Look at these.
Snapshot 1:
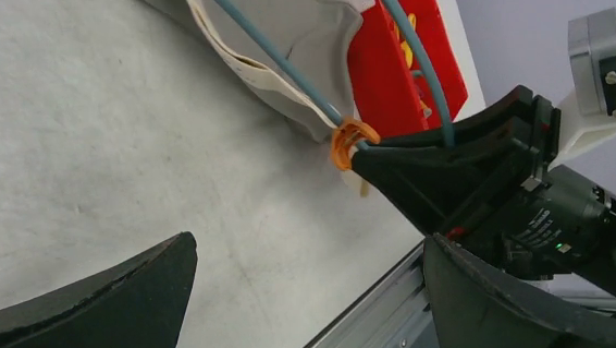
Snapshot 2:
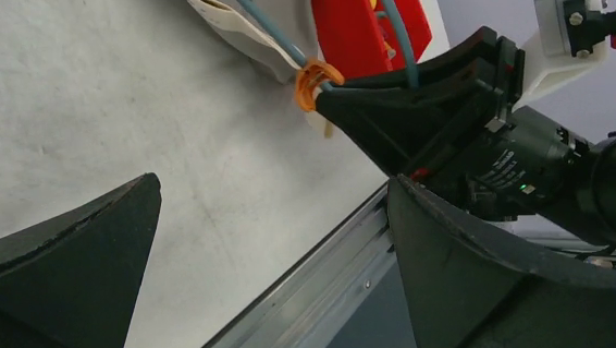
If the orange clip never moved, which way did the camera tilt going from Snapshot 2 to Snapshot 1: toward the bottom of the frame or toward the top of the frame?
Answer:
toward the top of the frame
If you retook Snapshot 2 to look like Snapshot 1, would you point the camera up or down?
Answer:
up
